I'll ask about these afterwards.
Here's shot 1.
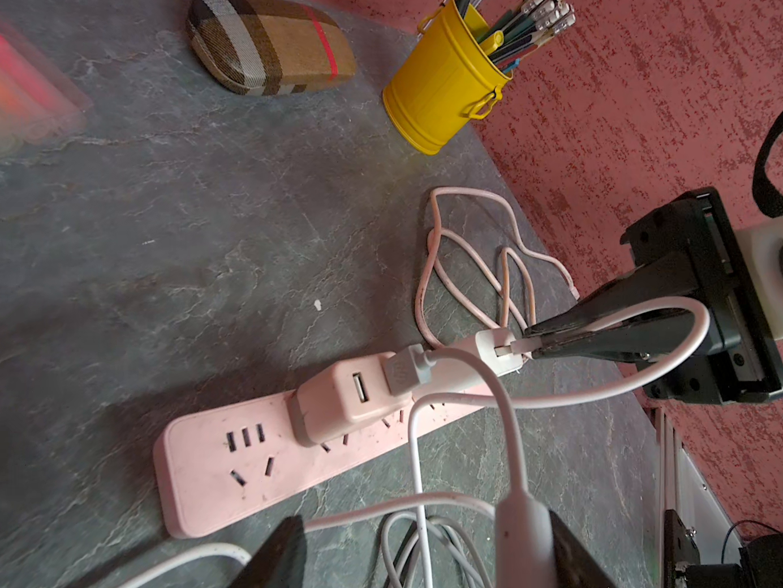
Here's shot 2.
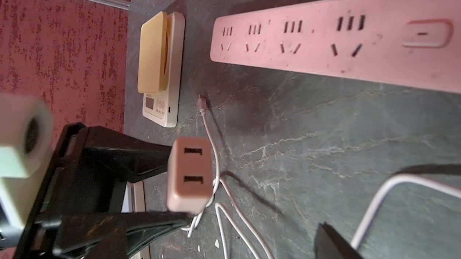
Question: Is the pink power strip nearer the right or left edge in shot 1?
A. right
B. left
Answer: B

